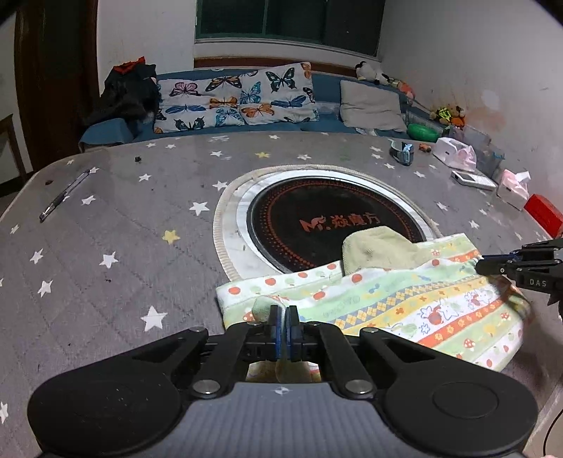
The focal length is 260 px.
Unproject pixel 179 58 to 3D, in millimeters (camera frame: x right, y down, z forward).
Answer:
(-787, -1436, 1481)

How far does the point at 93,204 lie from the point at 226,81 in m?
1.658

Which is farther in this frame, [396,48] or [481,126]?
[396,48]

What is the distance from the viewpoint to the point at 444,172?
1.724 ft

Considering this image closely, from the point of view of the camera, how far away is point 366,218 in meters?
0.342

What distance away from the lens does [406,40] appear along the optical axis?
1.900m

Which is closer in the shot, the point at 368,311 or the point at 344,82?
the point at 368,311

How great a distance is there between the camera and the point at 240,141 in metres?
0.498

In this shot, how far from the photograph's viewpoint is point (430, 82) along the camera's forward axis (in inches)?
72.71

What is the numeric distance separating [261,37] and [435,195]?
2.620 metres

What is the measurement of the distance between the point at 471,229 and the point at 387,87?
2292 millimetres

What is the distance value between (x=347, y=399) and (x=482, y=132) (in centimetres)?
211.1

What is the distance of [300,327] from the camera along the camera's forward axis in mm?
116

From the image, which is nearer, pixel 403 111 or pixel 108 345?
pixel 108 345

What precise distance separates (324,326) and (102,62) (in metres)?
2.298

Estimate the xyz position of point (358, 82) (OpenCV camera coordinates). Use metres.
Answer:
(0.654, -1.427, 1.862)

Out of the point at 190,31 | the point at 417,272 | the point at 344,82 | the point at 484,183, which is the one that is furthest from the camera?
the point at 344,82

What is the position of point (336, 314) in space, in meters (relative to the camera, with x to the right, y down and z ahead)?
(0.041, 0.051, 0.193)

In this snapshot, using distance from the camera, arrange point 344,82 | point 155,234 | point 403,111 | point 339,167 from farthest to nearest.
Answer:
point 403,111
point 344,82
point 339,167
point 155,234

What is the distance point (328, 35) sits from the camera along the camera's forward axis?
2168 millimetres

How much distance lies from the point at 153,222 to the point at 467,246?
0.403m

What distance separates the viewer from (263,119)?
1672 millimetres

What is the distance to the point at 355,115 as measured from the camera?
1876mm
